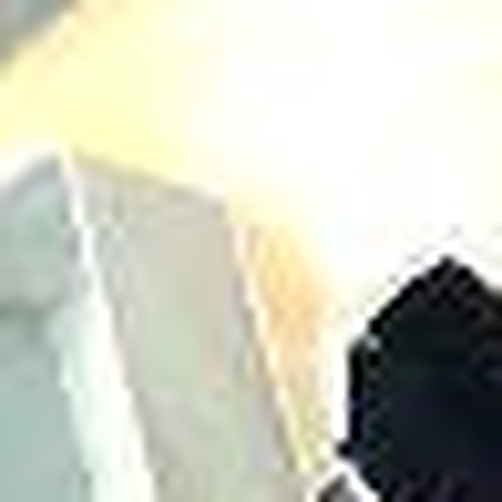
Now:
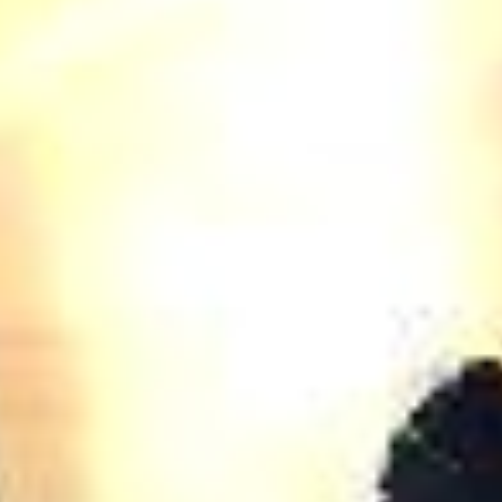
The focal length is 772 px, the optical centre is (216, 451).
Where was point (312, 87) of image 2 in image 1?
[459, 146]
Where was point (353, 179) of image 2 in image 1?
[482, 182]
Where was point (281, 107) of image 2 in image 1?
[445, 156]
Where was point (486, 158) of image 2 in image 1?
out of view
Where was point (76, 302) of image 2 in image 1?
[339, 259]
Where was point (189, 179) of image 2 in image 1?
[401, 192]
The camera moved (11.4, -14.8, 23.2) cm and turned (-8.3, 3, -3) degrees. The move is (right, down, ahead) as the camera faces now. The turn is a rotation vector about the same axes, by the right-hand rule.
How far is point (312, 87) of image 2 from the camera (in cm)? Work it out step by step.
In image 1: (459, 146)
Lens distortion: too large to triangulate
Depth ≈ 19.9 cm
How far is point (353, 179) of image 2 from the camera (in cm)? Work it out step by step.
In image 1: (482, 182)
Lens distortion: too large to triangulate
Depth ≈ 19.6 cm
